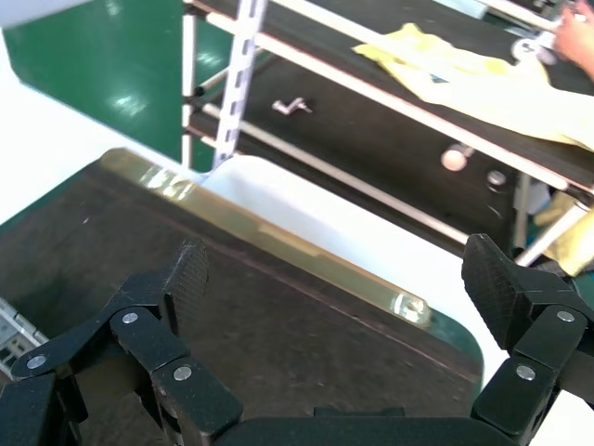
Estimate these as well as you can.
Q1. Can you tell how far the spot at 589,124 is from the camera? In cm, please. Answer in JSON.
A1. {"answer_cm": 86.0}

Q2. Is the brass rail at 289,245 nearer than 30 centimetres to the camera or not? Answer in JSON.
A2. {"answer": false}

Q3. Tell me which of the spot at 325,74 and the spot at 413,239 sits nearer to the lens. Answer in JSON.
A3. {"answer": "spot at 413,239"}

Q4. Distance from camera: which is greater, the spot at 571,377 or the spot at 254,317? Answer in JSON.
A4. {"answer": "spot at 254,317"}

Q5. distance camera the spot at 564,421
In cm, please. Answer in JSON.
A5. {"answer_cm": 49.3}

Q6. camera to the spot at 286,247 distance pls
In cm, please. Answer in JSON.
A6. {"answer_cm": 47.2}

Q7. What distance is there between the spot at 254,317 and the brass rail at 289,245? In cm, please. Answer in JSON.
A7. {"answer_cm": 9.8}

